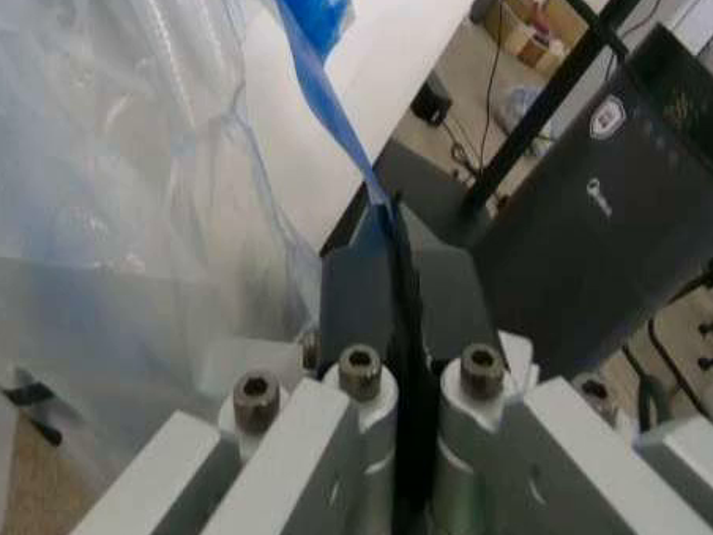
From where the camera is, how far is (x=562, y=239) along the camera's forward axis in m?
0.649

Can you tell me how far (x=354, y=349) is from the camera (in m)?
0.088

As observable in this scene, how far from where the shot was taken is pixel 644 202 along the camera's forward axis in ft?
1.980

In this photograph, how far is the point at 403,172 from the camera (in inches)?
53.42

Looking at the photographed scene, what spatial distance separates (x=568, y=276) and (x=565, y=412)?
62.2 cm

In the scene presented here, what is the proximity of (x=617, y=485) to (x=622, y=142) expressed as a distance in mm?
633

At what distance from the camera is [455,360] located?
90mm

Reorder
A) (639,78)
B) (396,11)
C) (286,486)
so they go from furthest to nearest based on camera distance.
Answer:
(639,78), (396,11), (286,486)

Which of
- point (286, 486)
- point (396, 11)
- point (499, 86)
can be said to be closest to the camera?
point (286, 486)

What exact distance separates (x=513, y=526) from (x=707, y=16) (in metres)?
2.748

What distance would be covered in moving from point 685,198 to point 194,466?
65.8cm

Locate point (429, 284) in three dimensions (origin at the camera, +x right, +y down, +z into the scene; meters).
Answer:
(0.015, 0.003, 0.105)

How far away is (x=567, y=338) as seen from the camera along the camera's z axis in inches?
26.38

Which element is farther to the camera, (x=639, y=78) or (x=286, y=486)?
(x=639, y=78)

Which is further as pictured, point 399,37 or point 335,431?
point 399,37

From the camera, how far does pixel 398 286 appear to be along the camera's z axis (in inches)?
4.36

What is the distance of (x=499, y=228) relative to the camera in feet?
2.367

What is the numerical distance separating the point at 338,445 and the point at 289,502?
12 mm

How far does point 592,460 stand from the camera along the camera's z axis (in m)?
0.065

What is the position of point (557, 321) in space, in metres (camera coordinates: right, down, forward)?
(0.259, 0.051, 0.665)

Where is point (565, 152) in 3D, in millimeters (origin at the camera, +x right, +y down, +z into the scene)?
(271, -112, 661)

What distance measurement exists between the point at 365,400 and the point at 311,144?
0.511 metres

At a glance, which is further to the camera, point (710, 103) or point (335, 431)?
point (710, 103)
